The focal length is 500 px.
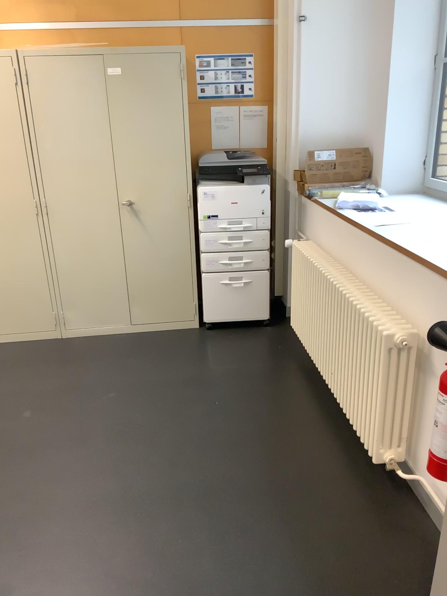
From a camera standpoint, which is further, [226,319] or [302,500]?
[226,319]

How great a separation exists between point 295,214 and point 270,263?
1.38 feet

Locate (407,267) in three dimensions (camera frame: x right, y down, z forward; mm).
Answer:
(750, -96, 2010)

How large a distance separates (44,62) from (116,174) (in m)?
0.77

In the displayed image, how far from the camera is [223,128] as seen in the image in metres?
3.74

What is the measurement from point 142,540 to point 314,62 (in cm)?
299

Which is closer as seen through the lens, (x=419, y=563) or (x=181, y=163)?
(x=419, y=563)

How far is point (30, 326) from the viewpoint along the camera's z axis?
11.7 ft

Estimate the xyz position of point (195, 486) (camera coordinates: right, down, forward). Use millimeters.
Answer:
(-115, 834, 2117)

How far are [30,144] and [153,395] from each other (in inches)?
69.4

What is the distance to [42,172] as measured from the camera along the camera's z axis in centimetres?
322

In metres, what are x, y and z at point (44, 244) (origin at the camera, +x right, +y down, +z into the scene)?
(-1.21, -0.32, 3.38)

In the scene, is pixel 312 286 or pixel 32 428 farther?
pixel 312 286

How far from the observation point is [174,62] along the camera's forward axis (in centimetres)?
309

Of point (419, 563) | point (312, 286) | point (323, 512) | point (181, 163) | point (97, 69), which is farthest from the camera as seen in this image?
point (181, 163)

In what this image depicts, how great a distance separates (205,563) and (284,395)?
1173 millimetres

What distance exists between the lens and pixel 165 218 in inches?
134

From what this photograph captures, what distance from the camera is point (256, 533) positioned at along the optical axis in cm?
187

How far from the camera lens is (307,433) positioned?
245 centimetres

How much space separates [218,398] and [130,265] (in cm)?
123

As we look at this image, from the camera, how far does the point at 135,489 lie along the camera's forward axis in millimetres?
2113

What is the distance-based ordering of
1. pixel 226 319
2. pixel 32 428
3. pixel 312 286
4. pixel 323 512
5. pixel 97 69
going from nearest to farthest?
1. pixel 323 512
2. pixel 32 428
3. pixel 312 286
4. pixel 97 69
5. pixel 226 319

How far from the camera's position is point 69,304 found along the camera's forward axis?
3545mm
